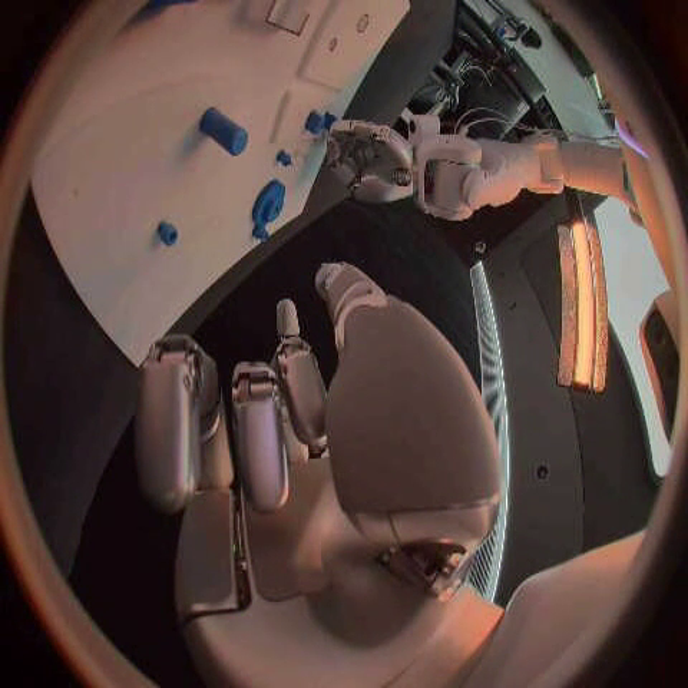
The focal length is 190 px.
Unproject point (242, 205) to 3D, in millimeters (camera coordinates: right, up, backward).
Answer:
(-126, 143, -209)

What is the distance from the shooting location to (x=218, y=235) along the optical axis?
0.662ft

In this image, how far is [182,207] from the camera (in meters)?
0.122

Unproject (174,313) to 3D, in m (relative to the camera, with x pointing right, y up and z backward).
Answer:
(-0.216, 0.030, -0.196)

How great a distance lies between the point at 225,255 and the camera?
0.246 metres

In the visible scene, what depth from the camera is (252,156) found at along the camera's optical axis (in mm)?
163

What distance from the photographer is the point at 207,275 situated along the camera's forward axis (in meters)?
0.228

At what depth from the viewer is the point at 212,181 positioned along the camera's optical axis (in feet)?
0.449

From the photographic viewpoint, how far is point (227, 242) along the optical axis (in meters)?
0.229

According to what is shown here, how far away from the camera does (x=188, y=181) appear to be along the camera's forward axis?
110 mm

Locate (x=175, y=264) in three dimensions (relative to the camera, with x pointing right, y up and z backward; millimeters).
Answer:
(-175, 66, -155)

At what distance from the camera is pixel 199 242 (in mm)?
176

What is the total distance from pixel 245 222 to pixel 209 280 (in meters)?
0.085
